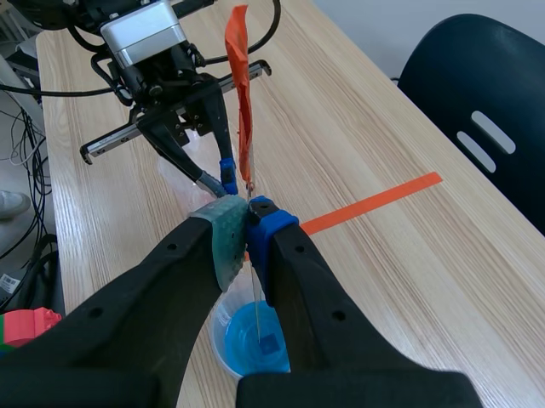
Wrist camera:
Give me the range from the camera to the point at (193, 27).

27.9 in

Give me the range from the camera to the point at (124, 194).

19.1 in

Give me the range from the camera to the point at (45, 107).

22.9 in

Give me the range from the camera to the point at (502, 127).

24.1 in

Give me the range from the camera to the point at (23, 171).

52.4 in

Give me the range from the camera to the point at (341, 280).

16.4 in

